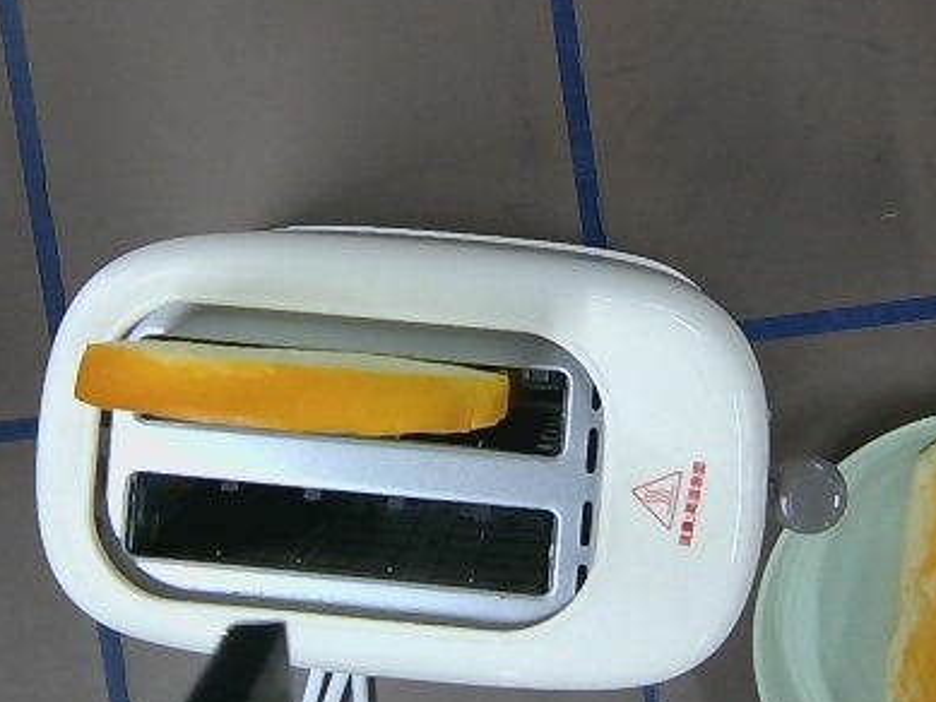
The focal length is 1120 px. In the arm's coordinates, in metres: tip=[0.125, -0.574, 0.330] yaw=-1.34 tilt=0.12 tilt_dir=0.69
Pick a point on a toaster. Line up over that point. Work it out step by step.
Toaster: pixel (415, 474)
Going straight down, the gripper lands at: (612, 429)
Gap right in the image ~ -0.059 m
Gap up in the image ~ -0.013 m
Image right, in the arm's axes = (cos(yaw), sin(yaw)) = (cos(-1.34), sin(-1.34)) = (0.229, -0.973)
Image up, in the arm's axes = (-sin(yaw), cos(yaw)) = (0.973, 0.229)
Move = gap right * image right + gap up * image up = -0.059 * (0.229, -0.973) + (-0.013) * (0.973, 0.229) = (-0.026, 0.054) m
Target = tip + move = (0.125, -0.574) + (-0.026, 0.054) = (0.099, -0.520) m
Distance to move = sqrt((-0.026)**2 + 0.054**2) = 0.060 m
Already lined up (within 0.02 m)? 0.060 >= 0.02, so no
